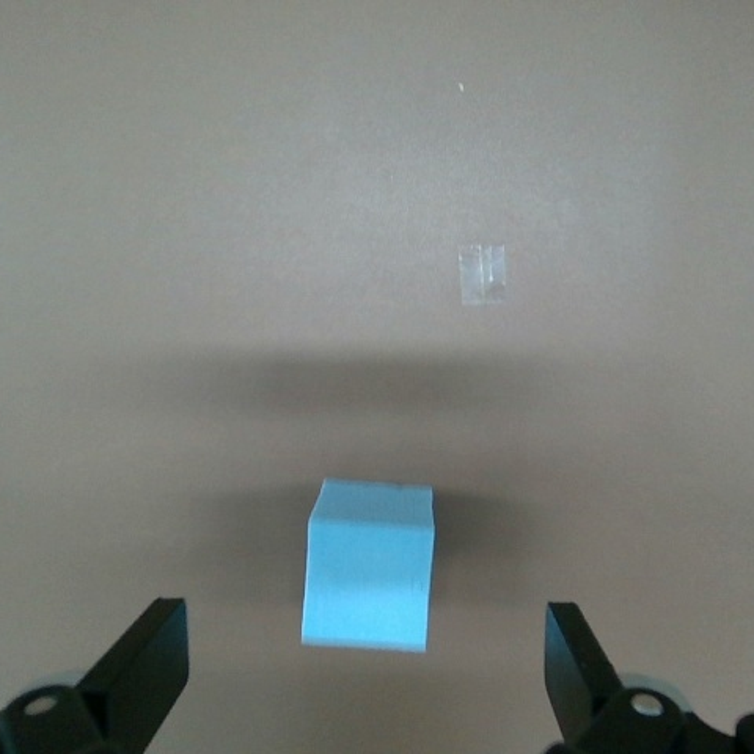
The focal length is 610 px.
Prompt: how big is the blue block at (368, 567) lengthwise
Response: 82 millimetres, roughly.

